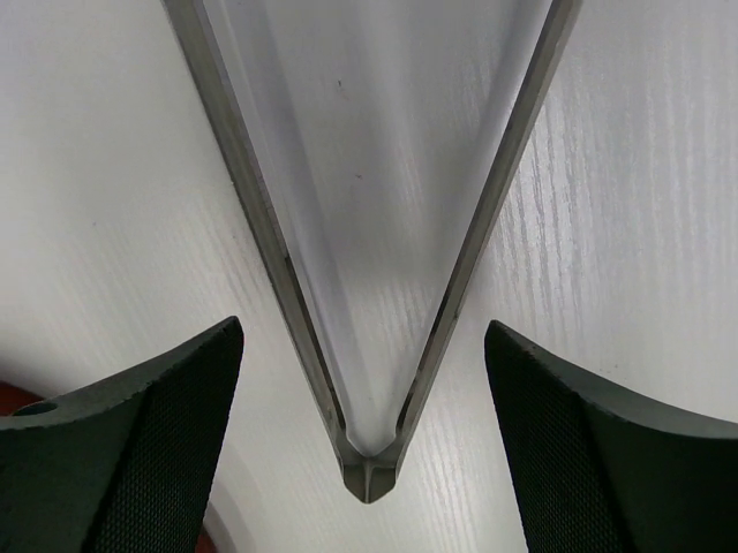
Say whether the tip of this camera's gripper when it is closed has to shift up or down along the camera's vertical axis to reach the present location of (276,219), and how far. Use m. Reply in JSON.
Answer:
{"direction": "up", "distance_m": 0.038}

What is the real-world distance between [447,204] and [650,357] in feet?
0.328

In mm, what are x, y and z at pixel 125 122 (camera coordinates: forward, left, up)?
(153, 84, 53)

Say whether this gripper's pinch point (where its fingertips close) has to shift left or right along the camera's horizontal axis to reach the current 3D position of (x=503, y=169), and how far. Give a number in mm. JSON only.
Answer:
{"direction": "right", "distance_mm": 46}

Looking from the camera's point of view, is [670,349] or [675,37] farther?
[670,349]

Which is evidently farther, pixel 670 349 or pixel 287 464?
pixel 287 464

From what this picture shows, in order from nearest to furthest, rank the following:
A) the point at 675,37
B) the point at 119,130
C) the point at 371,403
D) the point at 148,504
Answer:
the point at 148,504, the point at 675,37, the point at 119,130, the point at 371,403

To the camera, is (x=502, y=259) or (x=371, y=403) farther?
(x=371, y=403)

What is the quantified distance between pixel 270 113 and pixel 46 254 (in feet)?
0.358

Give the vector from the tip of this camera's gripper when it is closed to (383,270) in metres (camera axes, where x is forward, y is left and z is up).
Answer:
(0.017, -0.007, 0.020)

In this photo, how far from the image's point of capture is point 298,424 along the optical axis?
20.0 cm

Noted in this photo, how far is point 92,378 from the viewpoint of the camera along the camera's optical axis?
0.200m

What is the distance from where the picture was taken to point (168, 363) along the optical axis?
10.3 cm

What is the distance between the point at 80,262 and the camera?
6.96 inches

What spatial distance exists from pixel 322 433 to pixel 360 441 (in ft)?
0.057

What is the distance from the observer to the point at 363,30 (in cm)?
13.6

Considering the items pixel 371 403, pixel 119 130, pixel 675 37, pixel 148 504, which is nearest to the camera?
pixel 148 504

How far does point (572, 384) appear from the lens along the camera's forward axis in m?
0.093

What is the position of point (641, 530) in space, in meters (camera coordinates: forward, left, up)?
(0.069, -0.042, -0.039)

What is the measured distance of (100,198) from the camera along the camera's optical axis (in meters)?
0.165

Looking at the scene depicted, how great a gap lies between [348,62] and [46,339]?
17.2 centimetres

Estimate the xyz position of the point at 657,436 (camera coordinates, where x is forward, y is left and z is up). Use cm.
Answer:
(6.2, -4.0, -2.2)

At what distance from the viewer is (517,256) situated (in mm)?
160

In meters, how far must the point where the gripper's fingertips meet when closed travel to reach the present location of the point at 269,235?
0.050

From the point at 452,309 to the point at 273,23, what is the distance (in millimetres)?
113

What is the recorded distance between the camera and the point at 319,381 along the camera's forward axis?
190mm

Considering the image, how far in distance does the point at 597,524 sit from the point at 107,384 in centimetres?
9.6
